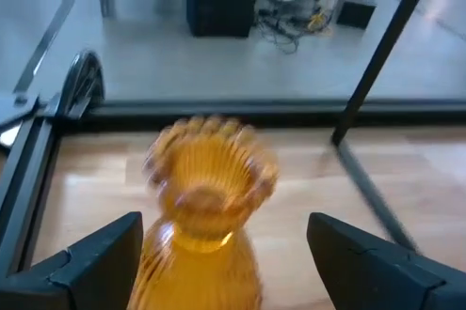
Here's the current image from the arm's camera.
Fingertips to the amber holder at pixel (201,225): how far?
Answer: Approximately 1.1 inches.
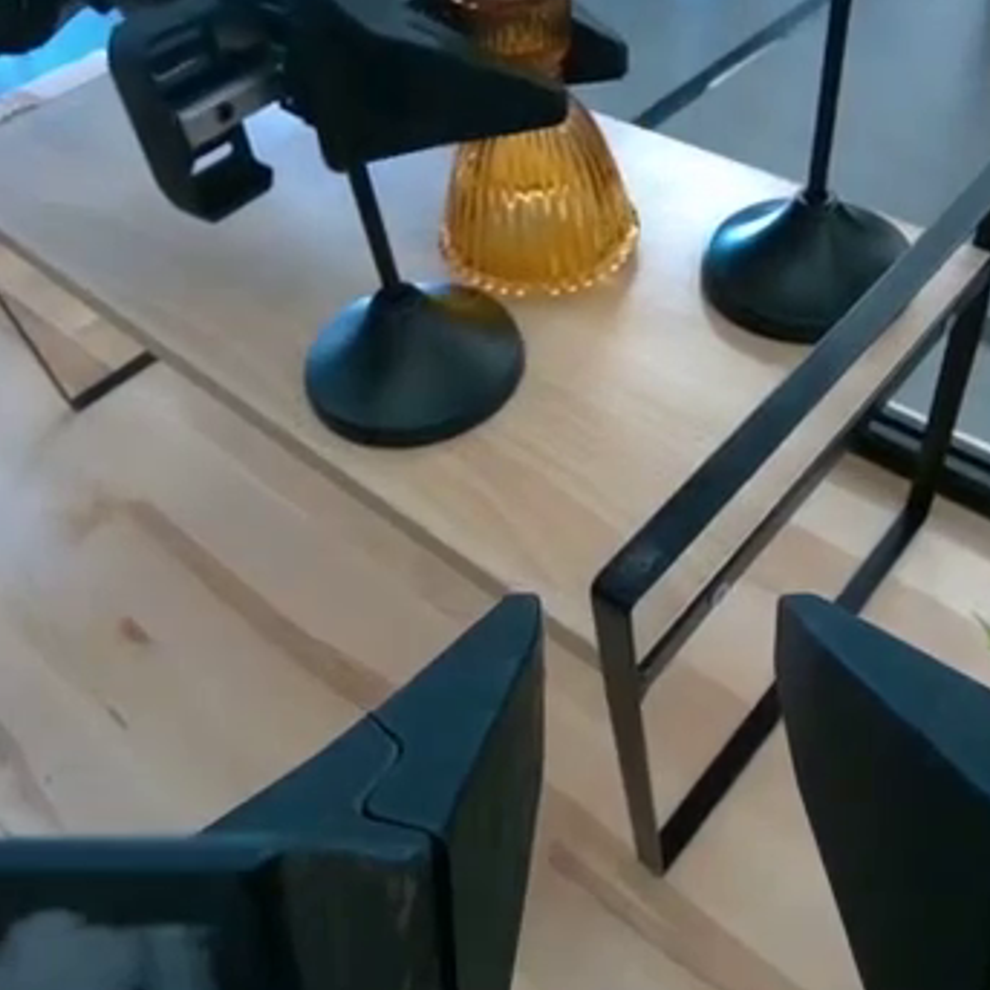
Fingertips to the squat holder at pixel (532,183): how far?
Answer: Approximately 8.7 inches.
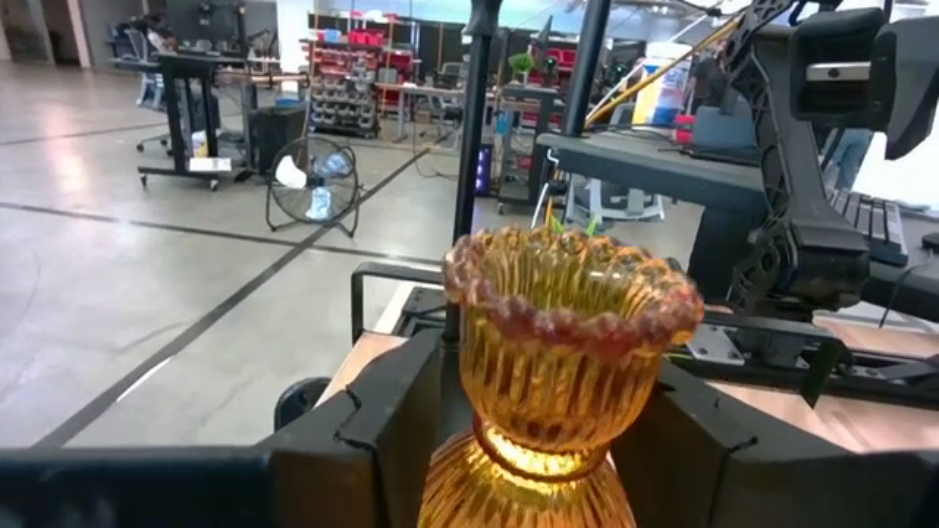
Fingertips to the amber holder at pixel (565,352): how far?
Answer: Approximately 1.5 inches.
